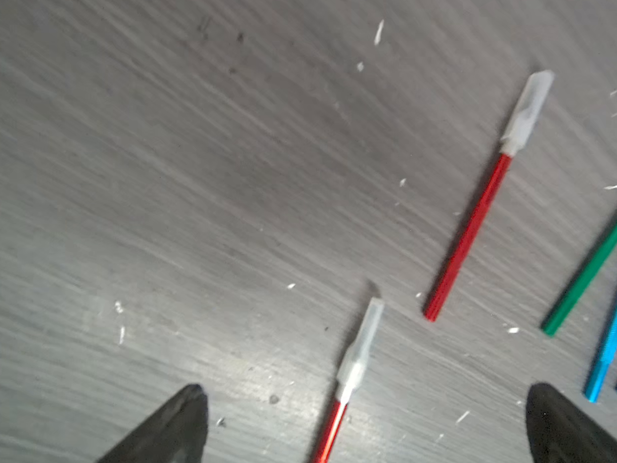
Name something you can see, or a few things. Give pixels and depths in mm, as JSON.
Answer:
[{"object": "protective caps", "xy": [527, 108], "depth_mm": 165}]

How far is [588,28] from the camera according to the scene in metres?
0.171

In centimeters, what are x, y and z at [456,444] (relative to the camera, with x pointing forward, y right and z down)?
(19.2, 8.9, 11.9)

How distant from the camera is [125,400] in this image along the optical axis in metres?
0.154

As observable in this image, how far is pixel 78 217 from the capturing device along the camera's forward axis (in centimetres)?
14.2

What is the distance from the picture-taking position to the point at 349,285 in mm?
166

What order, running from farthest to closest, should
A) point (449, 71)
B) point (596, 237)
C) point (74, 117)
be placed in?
point (596, 237)
point (449, 71)
point (74, 117)

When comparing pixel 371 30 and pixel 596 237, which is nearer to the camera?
pixel 371 30

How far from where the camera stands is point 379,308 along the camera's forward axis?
0.556ft

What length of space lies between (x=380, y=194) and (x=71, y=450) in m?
0.162

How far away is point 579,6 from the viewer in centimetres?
16.7

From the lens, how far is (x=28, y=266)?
14.1 centimetres

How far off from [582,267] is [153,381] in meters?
0.249

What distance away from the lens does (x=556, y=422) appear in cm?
7.5

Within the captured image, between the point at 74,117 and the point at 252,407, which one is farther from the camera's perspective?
the point at 252,407

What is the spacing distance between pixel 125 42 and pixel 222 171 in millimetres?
55

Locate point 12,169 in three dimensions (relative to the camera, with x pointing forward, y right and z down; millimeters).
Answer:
(136, -103, -21)

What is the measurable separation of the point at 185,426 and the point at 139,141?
0.324ft
